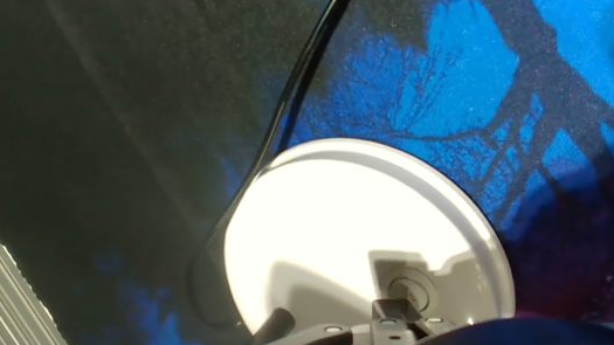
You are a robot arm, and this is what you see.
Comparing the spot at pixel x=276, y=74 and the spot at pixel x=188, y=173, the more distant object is the spot at pixel x=188, y=173.
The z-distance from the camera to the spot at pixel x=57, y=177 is 363 millimetres.
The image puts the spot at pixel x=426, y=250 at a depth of 213 millimetres.
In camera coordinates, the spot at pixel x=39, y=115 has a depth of 346 millimetres.
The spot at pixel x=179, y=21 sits 263 millimetres from the camera.
